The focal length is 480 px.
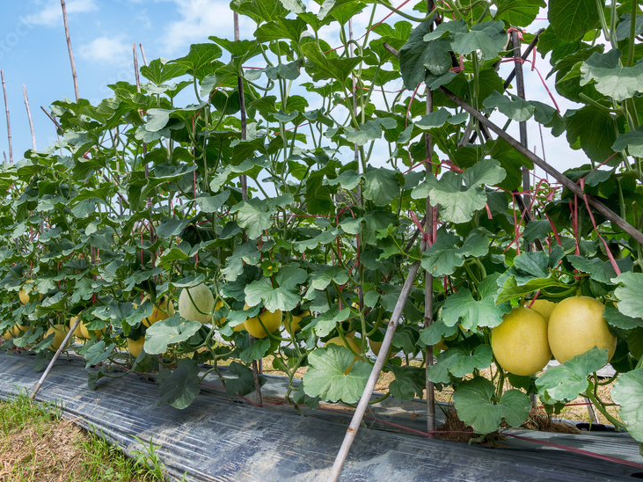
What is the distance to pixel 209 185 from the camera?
194 cm

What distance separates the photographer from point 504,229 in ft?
5.20

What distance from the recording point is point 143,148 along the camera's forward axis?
98.2 inches

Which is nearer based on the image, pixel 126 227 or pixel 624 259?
pixel 624 259

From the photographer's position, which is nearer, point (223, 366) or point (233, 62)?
point (233, 62)

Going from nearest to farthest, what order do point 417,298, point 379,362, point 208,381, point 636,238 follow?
point 636,238
point 379,362
point 417,298
point 208,381

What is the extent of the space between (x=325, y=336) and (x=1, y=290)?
10.9 feet

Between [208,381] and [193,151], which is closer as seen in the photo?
[193,151]

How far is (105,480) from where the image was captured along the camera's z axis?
2019 mm

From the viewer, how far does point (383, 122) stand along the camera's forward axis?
1.45m

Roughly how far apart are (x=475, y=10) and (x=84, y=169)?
196cm

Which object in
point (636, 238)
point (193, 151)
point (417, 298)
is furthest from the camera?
point (193, 151)

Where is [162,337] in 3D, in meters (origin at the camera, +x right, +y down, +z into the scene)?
(-0.63, 0.38, 1.90)

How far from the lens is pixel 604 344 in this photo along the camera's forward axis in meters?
1.08

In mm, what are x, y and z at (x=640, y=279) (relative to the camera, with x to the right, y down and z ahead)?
(661, 79, 983)

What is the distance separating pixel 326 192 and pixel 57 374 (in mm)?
2597

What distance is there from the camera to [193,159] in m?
2.03

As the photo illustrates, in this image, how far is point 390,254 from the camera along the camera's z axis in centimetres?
151

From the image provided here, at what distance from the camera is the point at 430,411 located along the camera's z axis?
161cm

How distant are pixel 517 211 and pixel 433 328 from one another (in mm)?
473

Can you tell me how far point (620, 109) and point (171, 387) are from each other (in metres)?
1.97

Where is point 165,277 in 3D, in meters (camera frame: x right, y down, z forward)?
(-0.77, 0.18, 2.39)

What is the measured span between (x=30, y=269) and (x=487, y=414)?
11.9 ft
